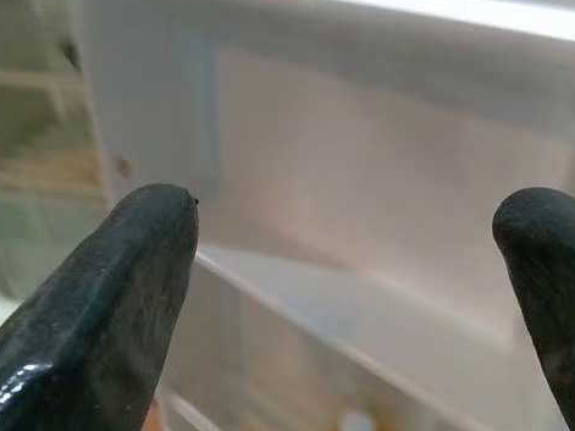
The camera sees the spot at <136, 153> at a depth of 35.8 cm.
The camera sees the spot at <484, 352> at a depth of 31.1 cm.
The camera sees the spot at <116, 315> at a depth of 6.6 cm.
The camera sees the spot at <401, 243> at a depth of 33.6 cm.
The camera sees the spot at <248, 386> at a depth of 54.8 cm.
